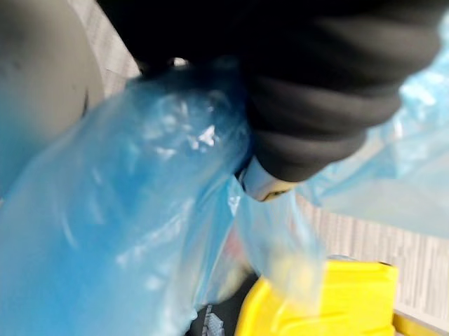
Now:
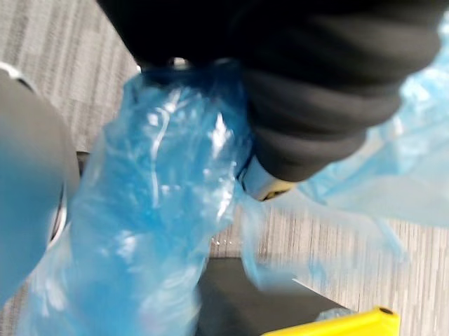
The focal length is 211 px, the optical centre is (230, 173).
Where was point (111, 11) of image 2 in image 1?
on the gripper
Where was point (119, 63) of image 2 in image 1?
hidden
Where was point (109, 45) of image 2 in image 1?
hidden
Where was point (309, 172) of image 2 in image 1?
on the gripper
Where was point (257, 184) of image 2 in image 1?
on the gripper
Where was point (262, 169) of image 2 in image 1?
on the gripper
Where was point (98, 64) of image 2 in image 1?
hidden
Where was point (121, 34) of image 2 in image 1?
on the gripper
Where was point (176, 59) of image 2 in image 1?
on the gripper
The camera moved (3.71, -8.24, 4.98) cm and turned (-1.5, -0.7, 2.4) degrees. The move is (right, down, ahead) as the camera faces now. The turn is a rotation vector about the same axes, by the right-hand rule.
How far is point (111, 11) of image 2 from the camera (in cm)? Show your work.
Same point in image 1: it moves with the camera, so can't triangulate
Depth ≈ 6.3 cm
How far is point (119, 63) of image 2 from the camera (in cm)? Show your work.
Same point in image 1: hidden, so can't triangulate
Depth ≈ 50.5 cm
